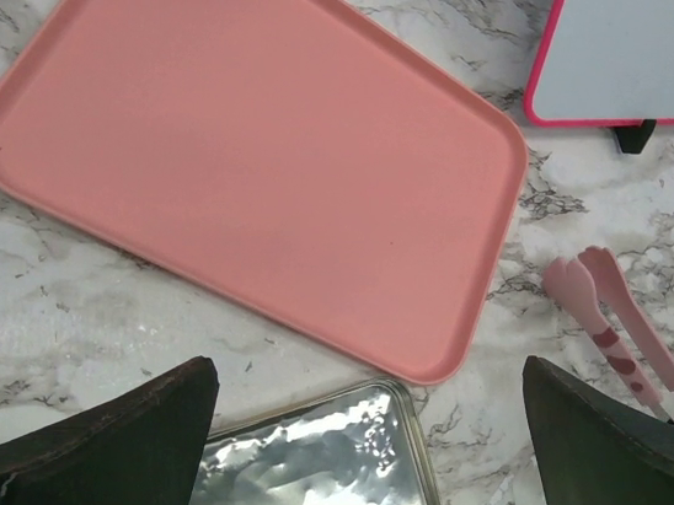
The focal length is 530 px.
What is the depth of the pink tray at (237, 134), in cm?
32.3
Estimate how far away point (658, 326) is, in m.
0.461
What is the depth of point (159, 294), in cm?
30.0
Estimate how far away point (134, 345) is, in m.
0.290
